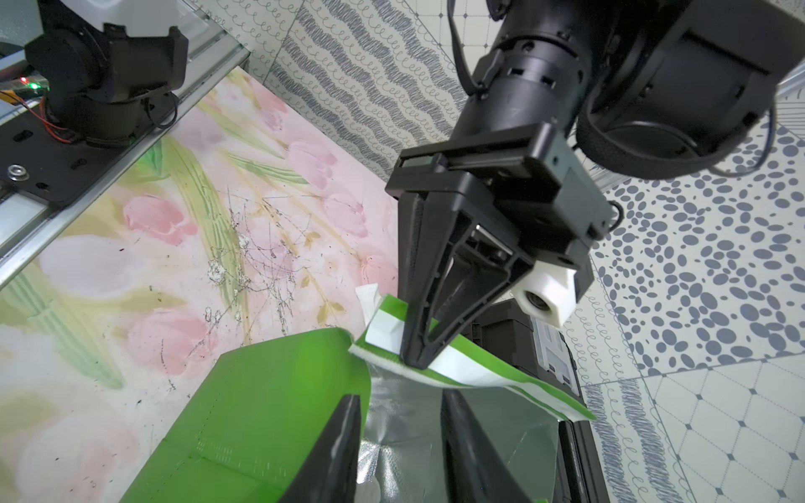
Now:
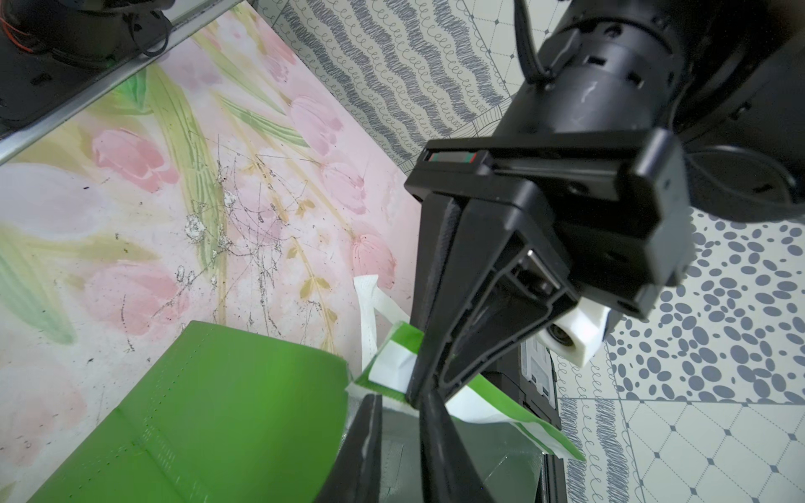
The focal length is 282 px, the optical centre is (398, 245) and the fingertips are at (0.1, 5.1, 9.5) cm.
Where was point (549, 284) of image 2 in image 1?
[503, 252]
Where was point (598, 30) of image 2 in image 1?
[517, 47]
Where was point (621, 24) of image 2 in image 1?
[533, 41]
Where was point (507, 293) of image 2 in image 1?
[475, 265]
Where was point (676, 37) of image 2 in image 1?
[580, 43]
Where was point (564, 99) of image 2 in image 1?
[495, 105]
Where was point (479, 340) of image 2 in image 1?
[457, 306]
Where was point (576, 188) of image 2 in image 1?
[504, 172]
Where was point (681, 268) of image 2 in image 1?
[599, 223]
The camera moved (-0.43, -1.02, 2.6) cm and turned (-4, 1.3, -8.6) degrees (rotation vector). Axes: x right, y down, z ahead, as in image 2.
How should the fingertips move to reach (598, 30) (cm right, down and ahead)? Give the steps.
Same point in image 1: (517, 47)
Lens distortion: small, but non-square pixels can throw off triangulation
Depth ≈ 10.4 cm
Right of the camera ≈ 7.4 cm
Down from the camera ≈ -7.4 cm
Offset = (right, down, depth) − fingertips = (7.4, -7.4, 10.4) − (0.1, 5.1, 9.5) = (7.3, -12.5, 0.9) cm
Between the fingers? no
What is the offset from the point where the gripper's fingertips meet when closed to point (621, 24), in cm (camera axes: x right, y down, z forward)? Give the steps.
Same point in image 1: (533, 41)
Lens distortion: small
Without the rotation = (533, 41) rotated by (4, -1.3, 8.6) degrees = (564, 36)
Disparity in x = 564 − 621 = -57 px
Pixels from centre = 564 − 398 = 166 px
Depth = (focal length × move right − pixels from centre × move ahead) / disparity = (282 × (-0.43) − 166 × 2.6) / (-57) = (-121.26 − 431.6) / (-57) = -552.86 / (-57) = 9.7 cm
Right of the camera ≈ 7.7 cm
Down from the camera ≈ -7.1 cm
Offset = (right, down, depth) − fingertips = (7.7, -7.1, 9.7) − (0.1, 5.1, 9.5) = (7.6, -12.2, 0.2) cm
Between the fingers? no
